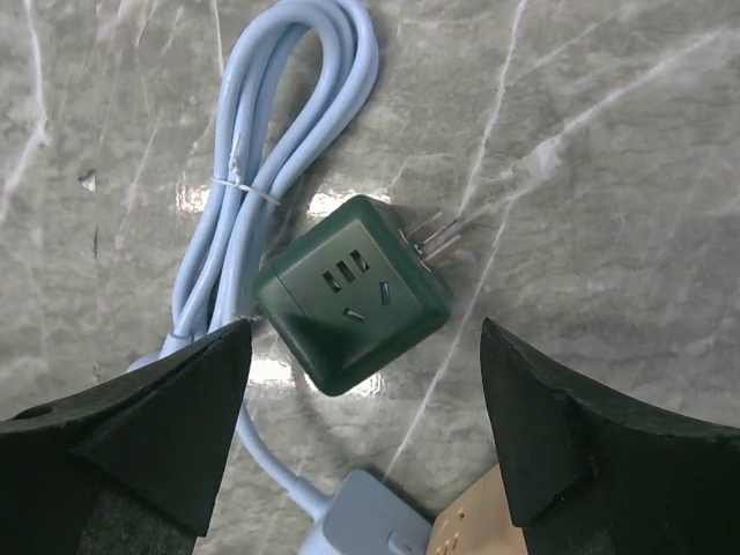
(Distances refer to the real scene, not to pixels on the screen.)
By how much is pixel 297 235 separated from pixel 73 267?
13.5cm

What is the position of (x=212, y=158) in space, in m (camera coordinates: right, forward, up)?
(-0.084, 0.229, 0.058)

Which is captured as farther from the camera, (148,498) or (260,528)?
(260,528)

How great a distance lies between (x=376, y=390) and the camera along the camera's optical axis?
0.730 ft

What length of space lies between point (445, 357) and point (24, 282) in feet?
0.793

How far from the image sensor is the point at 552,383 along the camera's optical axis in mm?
91

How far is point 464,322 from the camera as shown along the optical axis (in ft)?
0.692

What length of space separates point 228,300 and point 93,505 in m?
0.125

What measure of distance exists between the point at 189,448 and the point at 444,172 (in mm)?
153

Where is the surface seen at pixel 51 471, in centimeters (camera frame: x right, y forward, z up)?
(-4.5, 6.2, -2.7)

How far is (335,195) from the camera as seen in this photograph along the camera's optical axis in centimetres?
21.7

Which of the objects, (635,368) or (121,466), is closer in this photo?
(121,466)

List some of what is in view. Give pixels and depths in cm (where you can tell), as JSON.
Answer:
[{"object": "plug", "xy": [347, 301], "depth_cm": 16.1}, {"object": "coiled blue cable", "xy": [278, 150]}, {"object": "table", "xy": [602, 150], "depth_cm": 19.3}]

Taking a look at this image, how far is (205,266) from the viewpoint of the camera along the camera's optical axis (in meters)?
0.206

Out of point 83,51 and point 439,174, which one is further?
point 83,51

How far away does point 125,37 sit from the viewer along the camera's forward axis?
0.760 feet

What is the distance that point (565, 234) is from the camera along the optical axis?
19.9 centimetres

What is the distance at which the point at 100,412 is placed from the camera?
0.245ft
